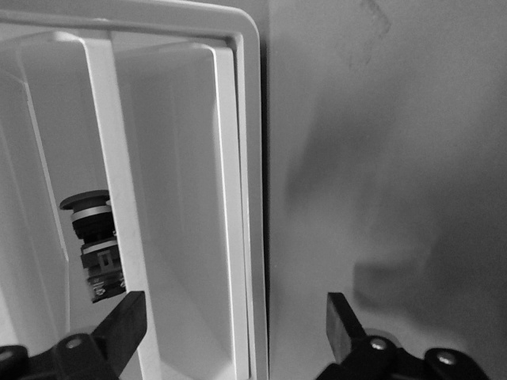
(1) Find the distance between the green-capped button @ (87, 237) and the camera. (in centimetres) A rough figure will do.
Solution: 21
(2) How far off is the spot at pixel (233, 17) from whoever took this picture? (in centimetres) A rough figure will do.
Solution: 17
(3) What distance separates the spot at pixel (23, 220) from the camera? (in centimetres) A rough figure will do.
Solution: 22
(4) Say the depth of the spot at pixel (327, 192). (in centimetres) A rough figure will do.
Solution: 16
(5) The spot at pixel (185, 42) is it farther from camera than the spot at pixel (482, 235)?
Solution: yep
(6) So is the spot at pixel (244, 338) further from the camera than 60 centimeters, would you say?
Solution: nope
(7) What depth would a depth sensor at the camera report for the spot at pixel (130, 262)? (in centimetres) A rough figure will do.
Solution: 17
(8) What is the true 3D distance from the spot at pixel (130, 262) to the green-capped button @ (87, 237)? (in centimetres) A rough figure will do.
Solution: 7
